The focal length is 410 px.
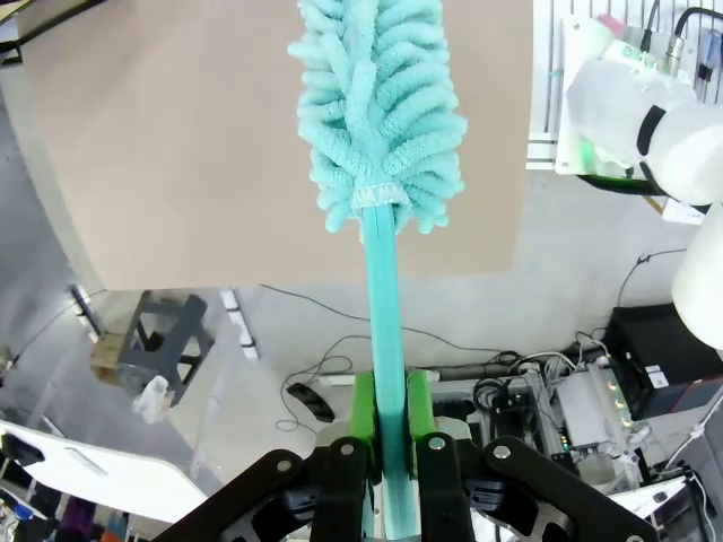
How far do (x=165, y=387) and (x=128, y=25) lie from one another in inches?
56.62

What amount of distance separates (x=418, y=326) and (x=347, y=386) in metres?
0.571

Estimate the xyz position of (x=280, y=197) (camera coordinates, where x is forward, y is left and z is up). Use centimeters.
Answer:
(45.6, 9.8, 9.3)

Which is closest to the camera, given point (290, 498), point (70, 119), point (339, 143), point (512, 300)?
point (290, 498)

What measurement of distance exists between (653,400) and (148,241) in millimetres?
1764

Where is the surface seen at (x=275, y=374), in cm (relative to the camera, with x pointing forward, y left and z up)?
(205.7, 47.4, -50.0)

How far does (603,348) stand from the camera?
1743mm

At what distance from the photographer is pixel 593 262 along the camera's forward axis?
1520 millimetres

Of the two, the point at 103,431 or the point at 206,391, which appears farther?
the point at 103,431

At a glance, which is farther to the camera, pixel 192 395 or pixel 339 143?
pixel 192 395

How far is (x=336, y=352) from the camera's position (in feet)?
6.320

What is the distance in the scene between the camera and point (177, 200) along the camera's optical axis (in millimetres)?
458

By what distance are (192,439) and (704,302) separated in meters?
3.015

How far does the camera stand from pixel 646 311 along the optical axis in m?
1.627

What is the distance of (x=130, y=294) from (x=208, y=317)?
43.1cm

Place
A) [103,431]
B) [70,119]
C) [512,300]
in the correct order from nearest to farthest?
[70,119] < [512,300] < [103,431]

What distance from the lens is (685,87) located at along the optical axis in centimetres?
38.1

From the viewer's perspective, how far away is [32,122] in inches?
48.69

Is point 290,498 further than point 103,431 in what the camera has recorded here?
No

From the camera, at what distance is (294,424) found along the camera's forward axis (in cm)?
234.3

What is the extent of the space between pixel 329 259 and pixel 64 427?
3.756 m

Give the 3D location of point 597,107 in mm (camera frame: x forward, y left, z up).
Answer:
(436, -295, 218)

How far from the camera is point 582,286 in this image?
5.231 feet
